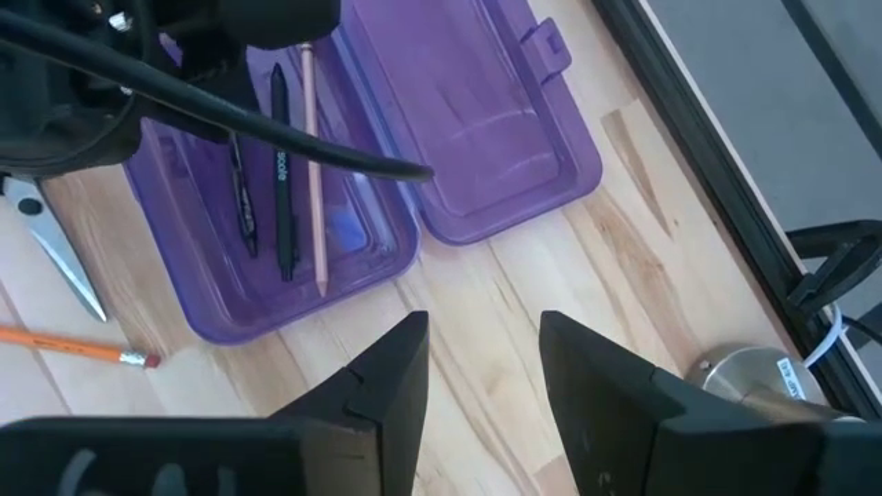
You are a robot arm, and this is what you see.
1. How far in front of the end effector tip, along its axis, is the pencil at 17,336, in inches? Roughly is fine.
5 in
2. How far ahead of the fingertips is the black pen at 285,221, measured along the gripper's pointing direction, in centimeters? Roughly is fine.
17 cm
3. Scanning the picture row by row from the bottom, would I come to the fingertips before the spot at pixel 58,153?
yes
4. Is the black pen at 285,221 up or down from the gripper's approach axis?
down
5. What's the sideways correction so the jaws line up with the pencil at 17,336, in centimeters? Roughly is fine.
26 cm left
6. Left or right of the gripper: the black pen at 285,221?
left
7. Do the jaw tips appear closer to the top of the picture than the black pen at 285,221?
no
